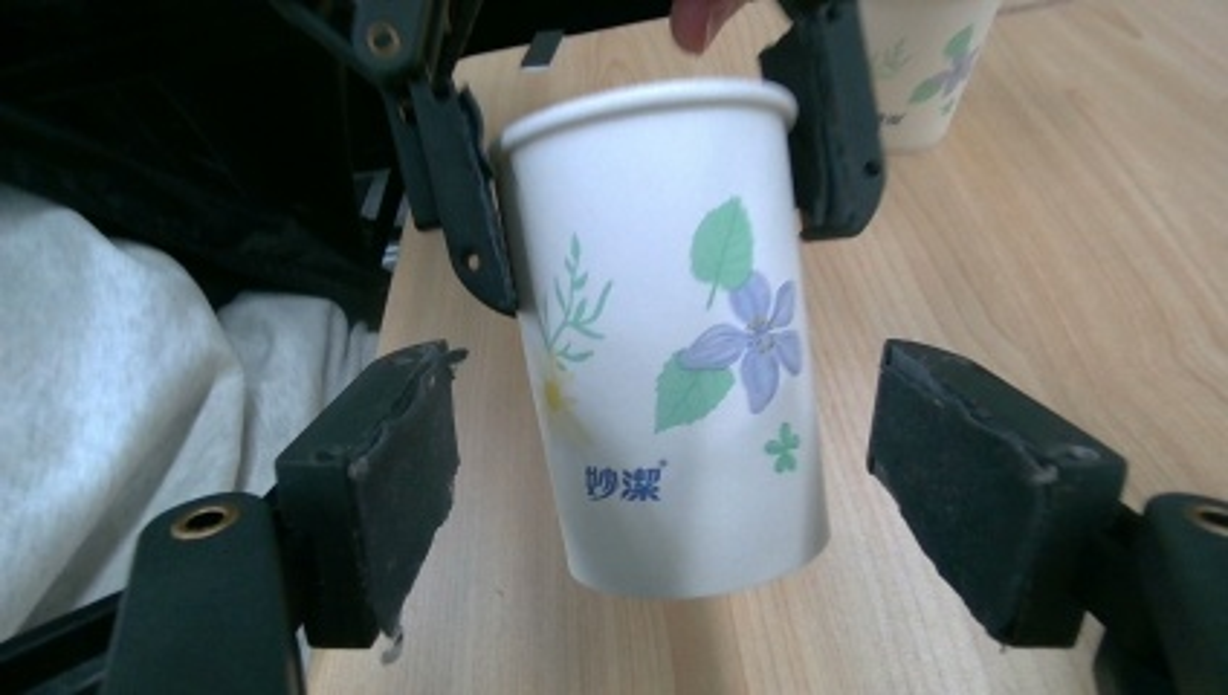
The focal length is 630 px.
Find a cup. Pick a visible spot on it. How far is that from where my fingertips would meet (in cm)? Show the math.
Where the fingertips would meet: at (662, 383), depth ~ 11.2 cm
Cup: at (673, 334), depth ~ 10.1 cm
Ahead = object depth - fingertip depth = 10.1 - 11.2 = -1.1 cm
Right of the fingertips ~ 0.1 cm
Down from the fingertips ~ -0.9 cm
Straight-line distance = sqrt(ahead**2 + right**2 + down**2) = sqrt((-1.1)**2 + 0.1**2 + (-0.9)**2) = 1.4 cm
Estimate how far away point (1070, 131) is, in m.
0.30
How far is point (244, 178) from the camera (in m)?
0.35
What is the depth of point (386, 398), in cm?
8.0
